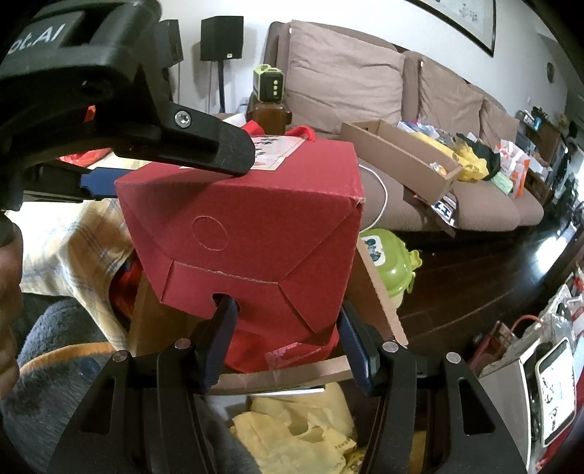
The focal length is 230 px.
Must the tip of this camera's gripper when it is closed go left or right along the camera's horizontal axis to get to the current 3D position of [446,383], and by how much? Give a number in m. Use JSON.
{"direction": "right", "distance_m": 0.052}

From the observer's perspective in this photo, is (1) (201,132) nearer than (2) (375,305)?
Yes

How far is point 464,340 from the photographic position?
0.641 m

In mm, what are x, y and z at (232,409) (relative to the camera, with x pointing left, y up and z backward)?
(136, -420, -438)

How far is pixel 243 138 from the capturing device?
0.254 feet

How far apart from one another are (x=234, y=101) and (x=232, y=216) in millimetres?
1160

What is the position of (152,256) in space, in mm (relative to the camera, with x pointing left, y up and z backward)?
(73, -8, -108)

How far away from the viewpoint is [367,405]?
0.490 metres

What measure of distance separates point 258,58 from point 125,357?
121.8 cm

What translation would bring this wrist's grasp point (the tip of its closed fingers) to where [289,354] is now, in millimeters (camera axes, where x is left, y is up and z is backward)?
(-2, -81, -83)

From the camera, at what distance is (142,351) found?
0.149 m

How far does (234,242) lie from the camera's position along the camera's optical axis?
3.39 inches

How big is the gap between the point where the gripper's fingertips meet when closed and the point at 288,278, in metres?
0.043

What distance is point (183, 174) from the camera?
8.1cm

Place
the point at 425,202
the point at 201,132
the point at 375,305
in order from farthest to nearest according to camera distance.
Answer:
the point at 425,202
the point at 375,305
the point at 201,132

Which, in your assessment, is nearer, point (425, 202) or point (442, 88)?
point (425, 202)

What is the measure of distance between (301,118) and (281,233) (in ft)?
2.579

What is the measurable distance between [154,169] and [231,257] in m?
0.058

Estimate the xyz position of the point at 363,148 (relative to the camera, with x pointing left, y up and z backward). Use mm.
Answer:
(-228, 276, -603)

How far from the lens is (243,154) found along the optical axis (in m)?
0.077

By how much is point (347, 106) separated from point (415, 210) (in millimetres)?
466

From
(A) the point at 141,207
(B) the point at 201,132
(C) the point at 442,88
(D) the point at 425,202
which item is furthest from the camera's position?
(C) the point at 442,88

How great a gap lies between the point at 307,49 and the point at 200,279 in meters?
0.917

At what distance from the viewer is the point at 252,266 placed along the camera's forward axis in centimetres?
9.2

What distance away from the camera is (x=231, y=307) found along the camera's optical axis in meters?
0.105

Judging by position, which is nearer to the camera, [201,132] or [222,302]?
[201,132]

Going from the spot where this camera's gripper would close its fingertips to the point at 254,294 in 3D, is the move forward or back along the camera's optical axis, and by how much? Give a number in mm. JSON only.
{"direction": "back", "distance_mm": 25}
